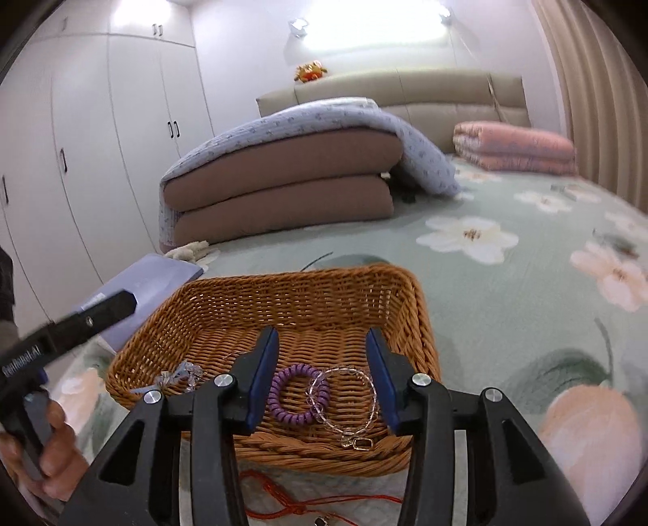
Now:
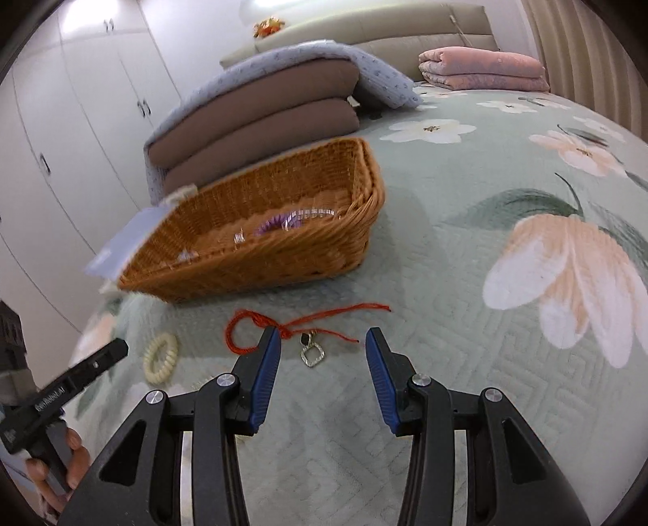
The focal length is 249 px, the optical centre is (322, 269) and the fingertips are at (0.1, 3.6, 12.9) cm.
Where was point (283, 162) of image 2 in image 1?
[312, 279]
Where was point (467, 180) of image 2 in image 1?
[512, 332]
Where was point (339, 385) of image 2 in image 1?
out of view
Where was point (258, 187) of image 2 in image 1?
[279, 299]
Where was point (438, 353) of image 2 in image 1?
out of view
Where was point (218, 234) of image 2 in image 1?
[225, 339]
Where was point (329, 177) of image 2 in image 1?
[364, 311]
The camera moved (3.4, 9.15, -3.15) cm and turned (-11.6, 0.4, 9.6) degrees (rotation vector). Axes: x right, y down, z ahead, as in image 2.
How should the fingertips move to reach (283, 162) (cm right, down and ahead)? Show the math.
In image 1: (312, 279)
Lens distortion: too large to triangulate
Depth by eye ≈ 28.2 cm
Right of the camera ≈ -4.8 cm
Down from the camera ≈ -13.1 cm
From the fingertips = (right, down, depth) − fingertips = (-4.8, -13.1, 28.2) − (0.1, 3.6, 12.9) = (-4.9, -16.7, 15.3) cm
Is that point where the fingertips would close? no
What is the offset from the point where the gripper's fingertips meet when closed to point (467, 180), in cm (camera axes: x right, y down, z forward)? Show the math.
In image 1: (512, 332)
Lens distortion: too large to triangulate
Depth by eye ≈ 23.2 cm
Right of the camera ≈ 16.3 cm
Down from the camera ≈ -10.0 cm
From the fingertips = (right, down, depth) − fingertips = (16.3, -10.0, 23.2) − (0.1, 3.6, 12.9) = (16.2, -13.6, 10.3) cm
Is that point where the fingertips would close? no
